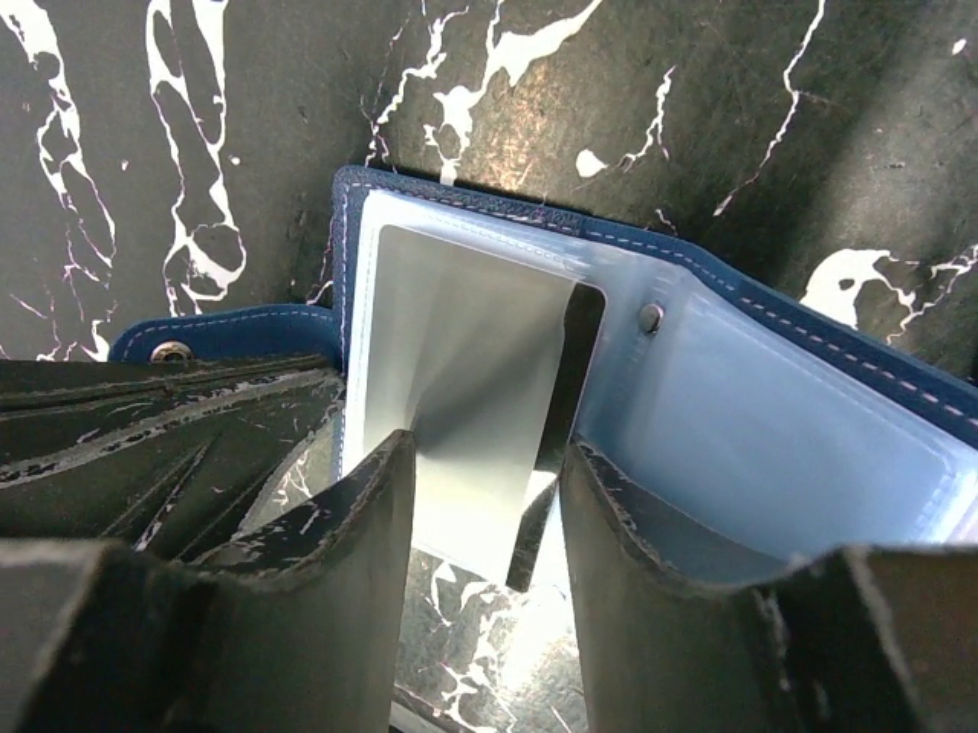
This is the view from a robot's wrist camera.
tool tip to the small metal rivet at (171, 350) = 0.080m
